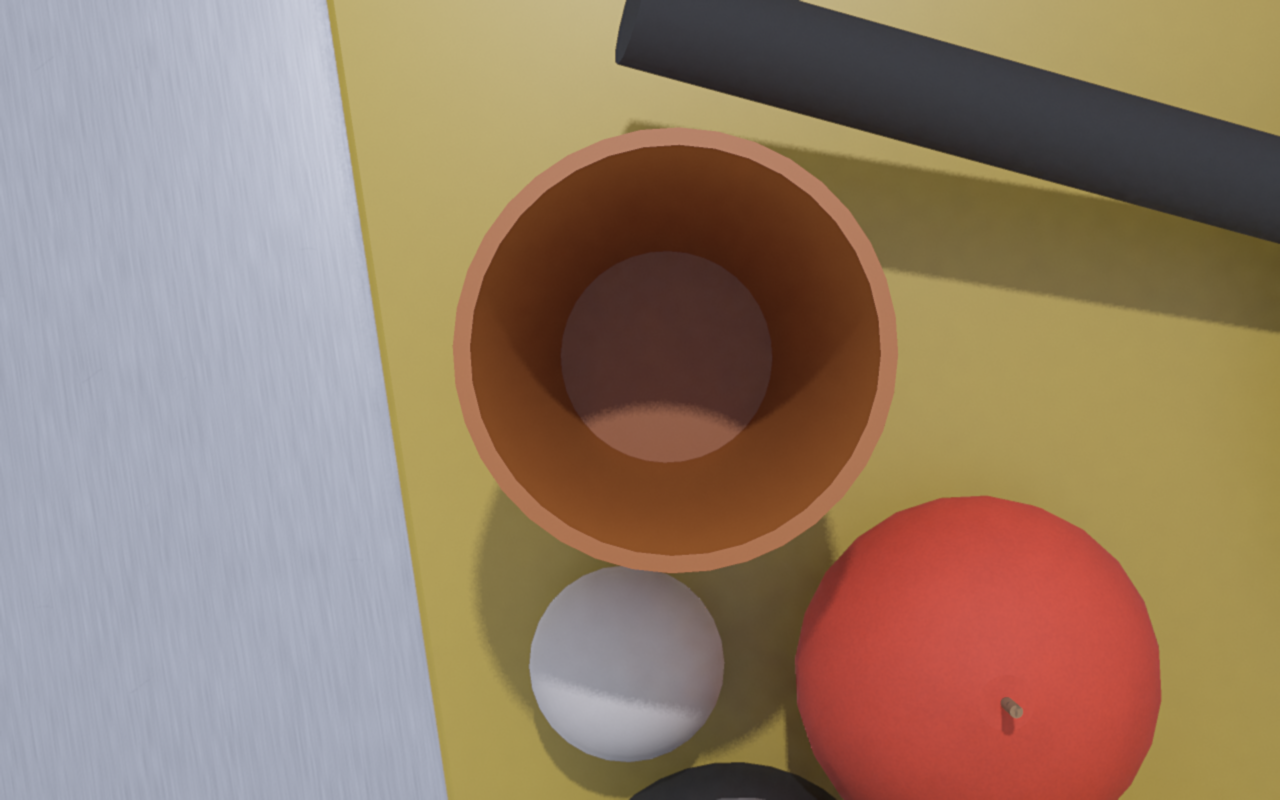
Operator: What's the depth to the ball at (626, 664), in cm? Roughly is fine. Tell me briefly.
Robot: The ball at (626, 664) sits about 42 cm away.
Operator: What's the depth to the cup at (675, 350), in cm? Roughly is fine. Tell me briefly.
Robot: The cup at (675, 350) sits about 46 cm away.
Operator: What's the depth to the point at (1162, 631), in cm? Roughly is fine. Tell me briefly.
Robot: The point at (1162, 631) sits about 46 cm away.
Operator: What's the depth to the point at (682, 676), in cm? Roughly is fine. Tell me briefly.
Robot: The point at (682, 676) sits about 42 cm away.
